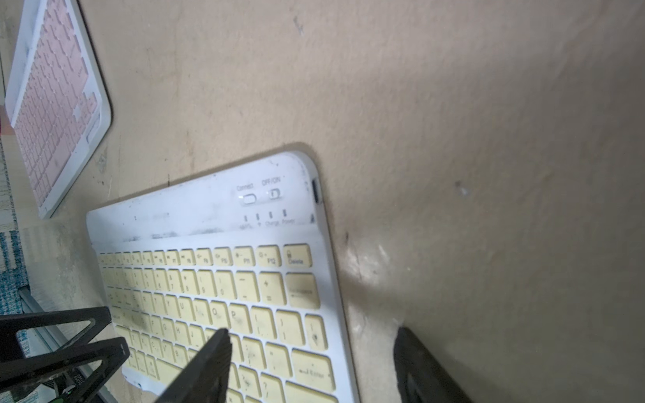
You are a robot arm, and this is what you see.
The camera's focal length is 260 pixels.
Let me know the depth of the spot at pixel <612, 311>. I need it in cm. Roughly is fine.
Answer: Roughly 7cm.
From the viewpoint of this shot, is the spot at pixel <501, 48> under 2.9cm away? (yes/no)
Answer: No.
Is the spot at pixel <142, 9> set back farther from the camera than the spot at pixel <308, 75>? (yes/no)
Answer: Yes.
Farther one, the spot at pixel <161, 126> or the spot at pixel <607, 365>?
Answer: The spot at pixel <161, 126>.
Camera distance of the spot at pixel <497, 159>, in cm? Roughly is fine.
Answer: Roughly 8cm.
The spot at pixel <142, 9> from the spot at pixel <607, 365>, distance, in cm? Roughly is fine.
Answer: Roughly 24cm.
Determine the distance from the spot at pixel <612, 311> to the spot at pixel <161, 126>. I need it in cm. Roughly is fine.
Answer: Roughly 20cm.
